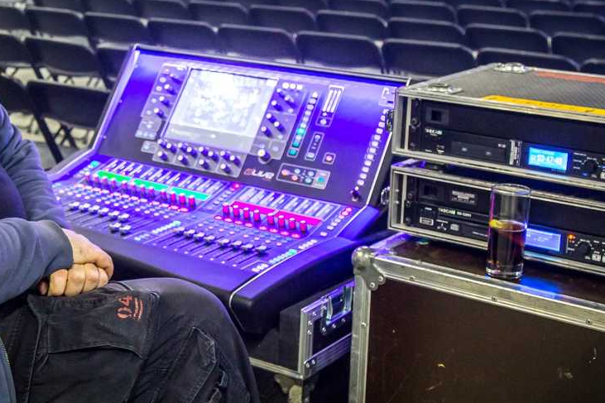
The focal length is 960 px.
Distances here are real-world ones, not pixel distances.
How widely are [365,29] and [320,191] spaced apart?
403cm

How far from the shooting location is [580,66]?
467cm

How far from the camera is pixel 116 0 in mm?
6783

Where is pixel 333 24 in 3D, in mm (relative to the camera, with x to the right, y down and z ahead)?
(202, -1144, 6183)

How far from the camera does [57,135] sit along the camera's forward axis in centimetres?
559

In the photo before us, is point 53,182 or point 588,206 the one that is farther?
point 53,182

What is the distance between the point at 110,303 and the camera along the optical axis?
1.60 metres

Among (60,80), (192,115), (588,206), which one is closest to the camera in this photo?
(588,206)

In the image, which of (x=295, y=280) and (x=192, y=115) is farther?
(x=192, y=115)

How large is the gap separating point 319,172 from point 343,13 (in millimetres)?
4036

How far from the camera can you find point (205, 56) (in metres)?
2.44

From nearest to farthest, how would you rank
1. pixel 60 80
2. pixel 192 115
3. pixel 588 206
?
pixel 588 206
pixel 192 115
pixel 60 80

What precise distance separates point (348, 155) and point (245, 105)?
313 mm

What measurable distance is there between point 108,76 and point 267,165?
109 inches

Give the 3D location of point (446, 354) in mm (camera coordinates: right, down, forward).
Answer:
(277, 297, 1949)

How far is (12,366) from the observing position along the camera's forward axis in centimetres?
154

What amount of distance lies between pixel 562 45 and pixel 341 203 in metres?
3.59

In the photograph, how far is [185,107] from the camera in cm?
242

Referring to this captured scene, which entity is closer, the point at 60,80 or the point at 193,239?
the point at 193,239

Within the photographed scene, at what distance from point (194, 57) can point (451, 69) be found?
2872 millimetres

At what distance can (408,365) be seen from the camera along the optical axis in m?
1.99

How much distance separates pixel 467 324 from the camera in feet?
6.28

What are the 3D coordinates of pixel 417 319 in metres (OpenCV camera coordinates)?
(0.22, 0.23, 1.96)
